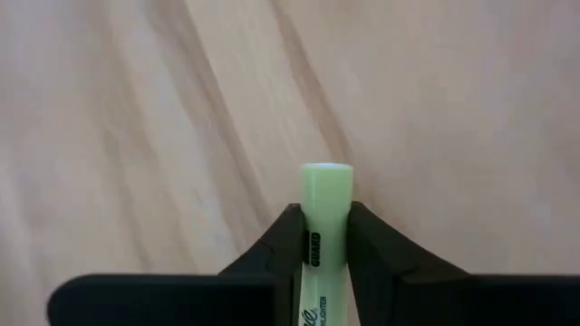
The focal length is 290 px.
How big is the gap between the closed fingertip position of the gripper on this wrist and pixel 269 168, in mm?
37

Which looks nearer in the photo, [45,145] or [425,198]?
[425,198]

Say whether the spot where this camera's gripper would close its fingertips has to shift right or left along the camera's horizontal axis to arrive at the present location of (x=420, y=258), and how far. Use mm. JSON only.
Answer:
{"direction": "right", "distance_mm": 18}

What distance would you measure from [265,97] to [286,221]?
71mm

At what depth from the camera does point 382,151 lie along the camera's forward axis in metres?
0.125

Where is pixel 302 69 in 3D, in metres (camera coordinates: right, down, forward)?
(0.005, -0.044, 0.135)

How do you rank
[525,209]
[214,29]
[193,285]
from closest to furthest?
[193,285] < [525,209] < [214,29]

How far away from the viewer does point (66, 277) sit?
15.4 centimetres

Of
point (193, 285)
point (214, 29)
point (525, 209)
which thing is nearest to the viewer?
point (193, 285)

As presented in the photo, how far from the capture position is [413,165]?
4.81 inches

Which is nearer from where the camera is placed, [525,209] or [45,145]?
[525,209]

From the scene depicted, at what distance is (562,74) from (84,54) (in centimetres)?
22.6

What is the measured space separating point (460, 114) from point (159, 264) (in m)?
0.153

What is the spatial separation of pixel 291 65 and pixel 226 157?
52 mm

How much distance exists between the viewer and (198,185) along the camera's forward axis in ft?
0.464

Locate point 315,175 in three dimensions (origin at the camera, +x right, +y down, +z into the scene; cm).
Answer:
(0.8, 0.3, 9.2)

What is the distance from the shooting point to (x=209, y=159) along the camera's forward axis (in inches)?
5.55

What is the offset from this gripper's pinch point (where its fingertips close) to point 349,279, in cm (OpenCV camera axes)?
(1.1, 2.5, 0.1)

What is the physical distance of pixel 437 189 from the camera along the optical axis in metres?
0.120

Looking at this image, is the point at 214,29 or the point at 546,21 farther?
the point at 214,29

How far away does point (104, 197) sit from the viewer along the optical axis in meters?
0.152

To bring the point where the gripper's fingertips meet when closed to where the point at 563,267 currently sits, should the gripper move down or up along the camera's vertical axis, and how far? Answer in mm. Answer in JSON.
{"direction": "down", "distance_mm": 20}

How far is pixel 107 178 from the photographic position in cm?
15.2

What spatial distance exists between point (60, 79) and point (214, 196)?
0.115 metres

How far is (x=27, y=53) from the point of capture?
0.169 m

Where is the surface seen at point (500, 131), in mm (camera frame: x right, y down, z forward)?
(84, -13, 116)

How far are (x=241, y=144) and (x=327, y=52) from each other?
0.189 ft
